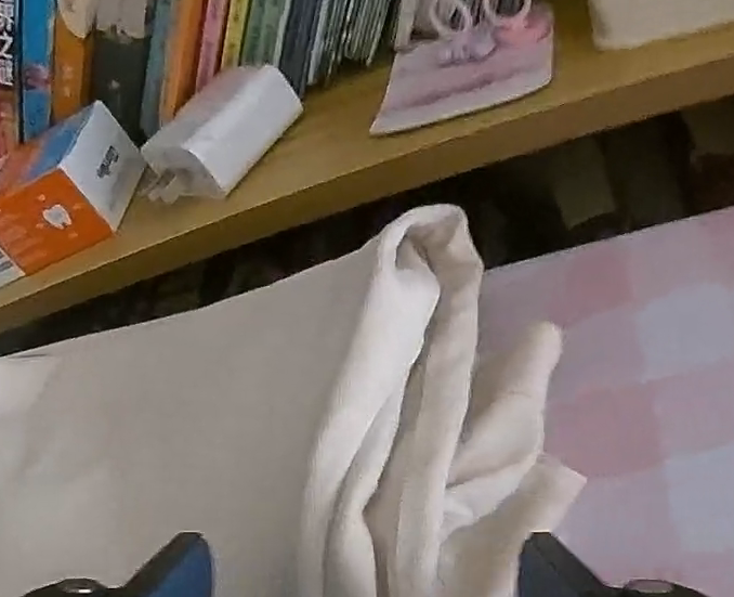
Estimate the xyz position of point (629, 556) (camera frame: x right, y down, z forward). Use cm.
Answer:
(6.1, 5.9, 17.3)

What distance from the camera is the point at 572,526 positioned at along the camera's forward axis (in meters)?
0.186

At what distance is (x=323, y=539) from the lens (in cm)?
15.1

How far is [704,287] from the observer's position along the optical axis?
0.217 metres

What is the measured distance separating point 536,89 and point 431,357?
0.113m

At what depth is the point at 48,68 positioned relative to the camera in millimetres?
334

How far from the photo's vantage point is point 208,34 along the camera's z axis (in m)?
0.317

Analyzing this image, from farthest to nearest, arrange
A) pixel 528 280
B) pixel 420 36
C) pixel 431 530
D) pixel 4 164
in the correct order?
pixel 4 164 → pixel 420 36 → pixel 528 280 → pixel 431 530

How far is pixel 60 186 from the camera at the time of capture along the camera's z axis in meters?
0.314

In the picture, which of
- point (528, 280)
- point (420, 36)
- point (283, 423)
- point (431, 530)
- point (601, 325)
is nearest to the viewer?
point (431, 530)

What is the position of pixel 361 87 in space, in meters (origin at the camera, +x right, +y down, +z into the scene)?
(-0.002, -0.084, 0.315)

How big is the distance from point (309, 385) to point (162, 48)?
20.2 centimetres

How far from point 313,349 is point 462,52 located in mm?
141

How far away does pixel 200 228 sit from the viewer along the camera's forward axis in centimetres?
30.0

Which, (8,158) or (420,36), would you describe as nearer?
(420,36)

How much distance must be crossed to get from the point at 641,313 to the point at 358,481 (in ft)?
0.354

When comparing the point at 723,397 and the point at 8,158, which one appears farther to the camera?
the point at 8,158

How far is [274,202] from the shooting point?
287 millimetres

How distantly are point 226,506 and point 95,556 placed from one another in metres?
0.042

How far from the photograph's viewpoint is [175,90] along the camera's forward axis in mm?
330

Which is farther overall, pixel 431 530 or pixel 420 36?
pixel 420 36

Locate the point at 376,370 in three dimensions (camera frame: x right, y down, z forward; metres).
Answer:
(0.002, 0.015, 0.173)

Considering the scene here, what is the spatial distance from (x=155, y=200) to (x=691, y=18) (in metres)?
0.222
